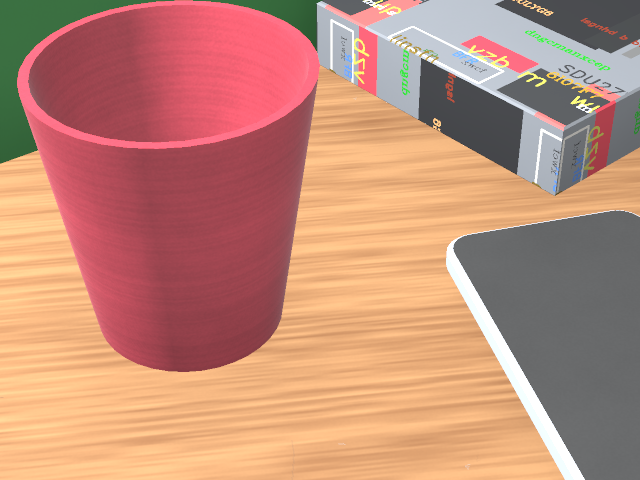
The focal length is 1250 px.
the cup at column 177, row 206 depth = 33.0 cm
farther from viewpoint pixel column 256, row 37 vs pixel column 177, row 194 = pixel column 256, row 37
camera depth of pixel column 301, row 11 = 52.3 cm
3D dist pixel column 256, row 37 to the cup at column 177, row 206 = 7.2 cm
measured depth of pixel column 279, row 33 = 36.9 cm
